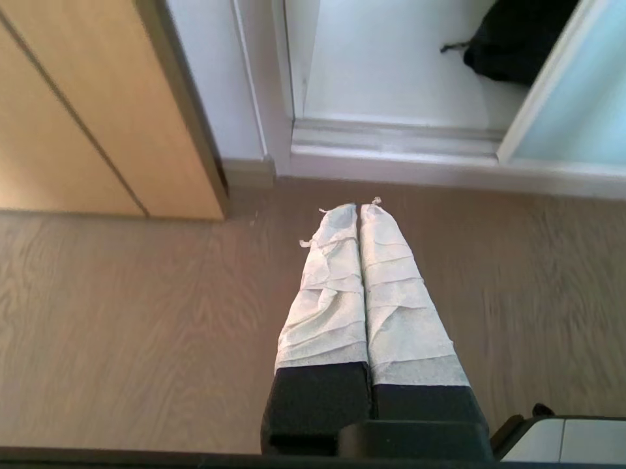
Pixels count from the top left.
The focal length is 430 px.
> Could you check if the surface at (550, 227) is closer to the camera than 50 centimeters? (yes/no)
no
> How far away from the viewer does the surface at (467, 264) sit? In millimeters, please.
825 millimeters
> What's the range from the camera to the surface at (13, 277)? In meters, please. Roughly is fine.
0.81 meters
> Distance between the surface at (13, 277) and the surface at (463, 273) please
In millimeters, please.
868 millimeters
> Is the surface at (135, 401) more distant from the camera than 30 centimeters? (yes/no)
yes
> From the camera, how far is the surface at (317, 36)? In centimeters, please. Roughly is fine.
102 centimeters
